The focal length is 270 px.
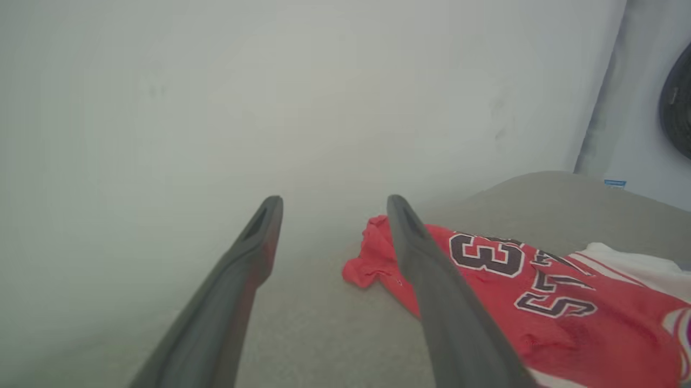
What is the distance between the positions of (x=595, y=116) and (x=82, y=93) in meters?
1.415

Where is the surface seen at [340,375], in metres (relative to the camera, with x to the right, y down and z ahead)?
(-0.003, 0.175, 0.238)

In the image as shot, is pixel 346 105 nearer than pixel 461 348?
No

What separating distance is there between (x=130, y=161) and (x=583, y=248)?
0.653 m

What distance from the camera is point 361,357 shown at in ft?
0.826

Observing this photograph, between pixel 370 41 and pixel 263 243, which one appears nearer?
pixel 263 243

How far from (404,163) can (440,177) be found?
0.133 m

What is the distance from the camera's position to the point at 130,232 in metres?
0.415

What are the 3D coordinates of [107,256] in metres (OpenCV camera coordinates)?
(-0.384, 0.116, 0.414)

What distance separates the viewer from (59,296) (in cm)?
40.3

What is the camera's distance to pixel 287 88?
44.0 centimetres

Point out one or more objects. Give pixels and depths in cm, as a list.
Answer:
- garment [540,291]: 26.8 cm

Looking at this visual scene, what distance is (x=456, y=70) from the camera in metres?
0.577

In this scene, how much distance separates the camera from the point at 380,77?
1.658 ft

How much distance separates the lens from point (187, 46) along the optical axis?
361 millimetres

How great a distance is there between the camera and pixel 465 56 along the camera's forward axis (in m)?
0.573

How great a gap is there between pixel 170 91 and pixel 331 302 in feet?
1.203
